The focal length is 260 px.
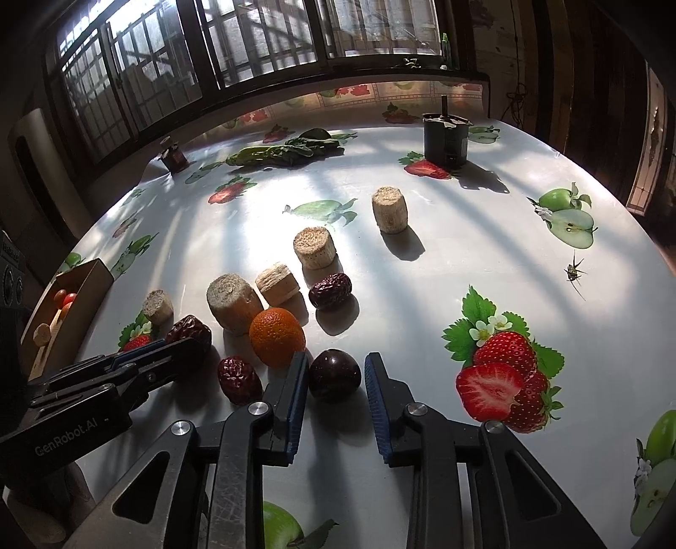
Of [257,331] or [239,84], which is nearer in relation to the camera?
[257,331]

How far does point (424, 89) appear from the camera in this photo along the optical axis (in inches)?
15.49

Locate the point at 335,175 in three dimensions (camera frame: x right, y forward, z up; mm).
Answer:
(2, 284, 136)

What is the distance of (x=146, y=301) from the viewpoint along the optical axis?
17.4cm

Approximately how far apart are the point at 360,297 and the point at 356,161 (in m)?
0.224

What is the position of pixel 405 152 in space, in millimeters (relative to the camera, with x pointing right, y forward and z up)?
(99, 310, 192)

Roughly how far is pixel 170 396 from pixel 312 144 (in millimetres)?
355

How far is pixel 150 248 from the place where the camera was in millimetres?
267

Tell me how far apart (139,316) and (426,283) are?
0.242 m

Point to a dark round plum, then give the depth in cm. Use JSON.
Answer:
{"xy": [335, 374], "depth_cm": 11.2}

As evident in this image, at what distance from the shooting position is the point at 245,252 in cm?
21.4

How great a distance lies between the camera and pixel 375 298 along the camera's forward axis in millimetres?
159

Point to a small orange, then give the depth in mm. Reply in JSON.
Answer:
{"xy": [277, 338], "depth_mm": 126}

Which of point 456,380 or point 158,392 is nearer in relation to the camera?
point 456,380

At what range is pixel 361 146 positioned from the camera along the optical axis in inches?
13.57

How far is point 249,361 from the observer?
0.476ft

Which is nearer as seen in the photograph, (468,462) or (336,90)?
(468,462)

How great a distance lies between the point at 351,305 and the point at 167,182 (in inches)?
21.95

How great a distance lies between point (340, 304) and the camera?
0.161 metres
